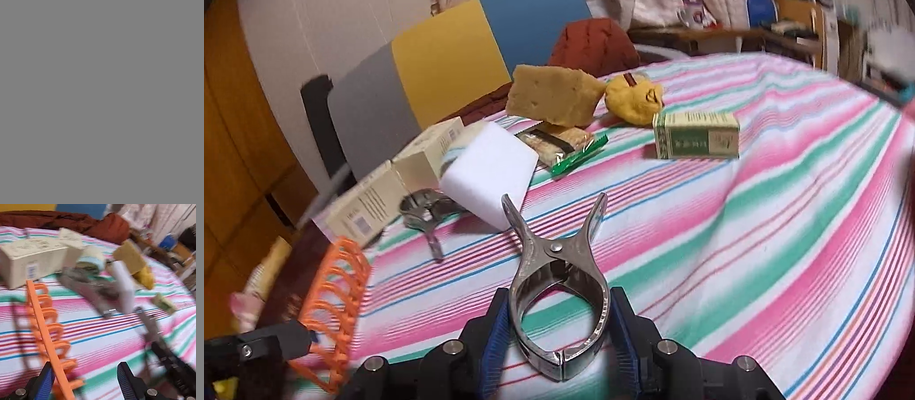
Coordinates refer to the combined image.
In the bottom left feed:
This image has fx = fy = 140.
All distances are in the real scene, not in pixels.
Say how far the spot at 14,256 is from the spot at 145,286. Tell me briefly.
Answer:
Best guess: 34.6 cm.
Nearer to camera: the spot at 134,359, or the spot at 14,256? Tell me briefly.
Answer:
The spot at 14,256, by the look of it.
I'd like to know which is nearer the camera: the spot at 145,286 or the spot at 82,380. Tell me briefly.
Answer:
That's the spot at 82,380.
